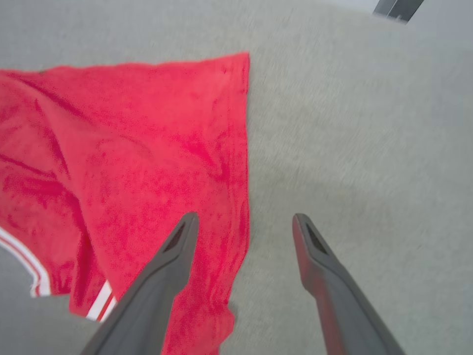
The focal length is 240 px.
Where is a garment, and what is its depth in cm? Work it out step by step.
Position in the image: (79, 153)
Edge pixels: (87, 317), (88, 67)
Apparent span = sqrt((88 - 87)**2 + (317 - 67)**2) = 250 px
True span ~ 22.8 cm
Depth = focal length * true span / apparent span = 240 * 22.8 / 250 = 21.9 cm
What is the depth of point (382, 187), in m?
0.23
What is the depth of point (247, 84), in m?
0.24
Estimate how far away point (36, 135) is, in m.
0.21
